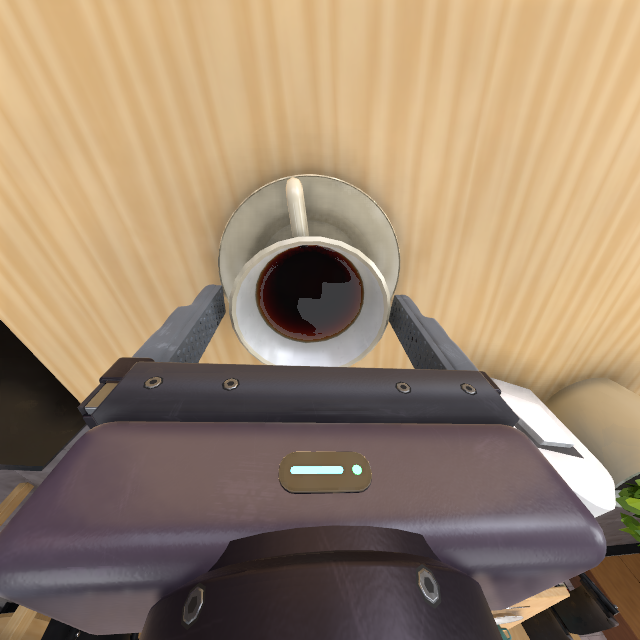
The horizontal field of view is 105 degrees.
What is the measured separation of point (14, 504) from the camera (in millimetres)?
1615

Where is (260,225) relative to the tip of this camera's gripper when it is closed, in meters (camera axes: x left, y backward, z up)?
(0.035, -0.007, 0.055)

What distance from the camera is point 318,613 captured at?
29 mm

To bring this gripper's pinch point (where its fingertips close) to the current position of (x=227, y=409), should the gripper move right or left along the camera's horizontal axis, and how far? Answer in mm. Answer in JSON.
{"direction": "left", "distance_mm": 17}

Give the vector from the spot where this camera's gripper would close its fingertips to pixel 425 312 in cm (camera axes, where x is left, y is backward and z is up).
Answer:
(-10.7, -6.9, -0.4)

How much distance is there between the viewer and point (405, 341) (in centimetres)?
14.1

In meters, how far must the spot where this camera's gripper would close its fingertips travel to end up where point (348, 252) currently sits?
0.050

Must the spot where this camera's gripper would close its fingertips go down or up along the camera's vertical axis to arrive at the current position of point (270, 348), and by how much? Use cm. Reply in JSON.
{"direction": "down", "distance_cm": 3.1}

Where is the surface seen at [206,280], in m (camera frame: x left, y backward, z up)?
(0.095, -0.205, 0.033)

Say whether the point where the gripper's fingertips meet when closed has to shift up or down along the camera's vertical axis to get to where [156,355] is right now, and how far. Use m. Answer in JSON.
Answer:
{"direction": "down", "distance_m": 0.025}

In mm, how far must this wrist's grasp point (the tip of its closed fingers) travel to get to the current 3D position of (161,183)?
130

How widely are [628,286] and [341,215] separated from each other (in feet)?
0.923

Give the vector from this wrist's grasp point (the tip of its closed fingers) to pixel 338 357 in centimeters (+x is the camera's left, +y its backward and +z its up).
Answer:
(-2.0, -0.6, -3.7)

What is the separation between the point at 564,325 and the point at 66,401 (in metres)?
0.563

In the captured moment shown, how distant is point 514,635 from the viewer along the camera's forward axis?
2.541 metres

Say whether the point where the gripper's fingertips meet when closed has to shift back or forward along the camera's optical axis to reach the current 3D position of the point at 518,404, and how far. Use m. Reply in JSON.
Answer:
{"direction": "forward", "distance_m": 0.078}

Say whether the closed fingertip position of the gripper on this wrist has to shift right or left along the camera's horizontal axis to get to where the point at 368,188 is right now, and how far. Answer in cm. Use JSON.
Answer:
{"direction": "right", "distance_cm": 4.1}

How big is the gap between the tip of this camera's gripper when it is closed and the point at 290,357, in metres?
0.041

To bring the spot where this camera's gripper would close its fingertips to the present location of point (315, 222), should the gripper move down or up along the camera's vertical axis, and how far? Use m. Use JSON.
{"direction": "up", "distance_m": 0.060}

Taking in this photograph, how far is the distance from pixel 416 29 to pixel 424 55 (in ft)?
0.039
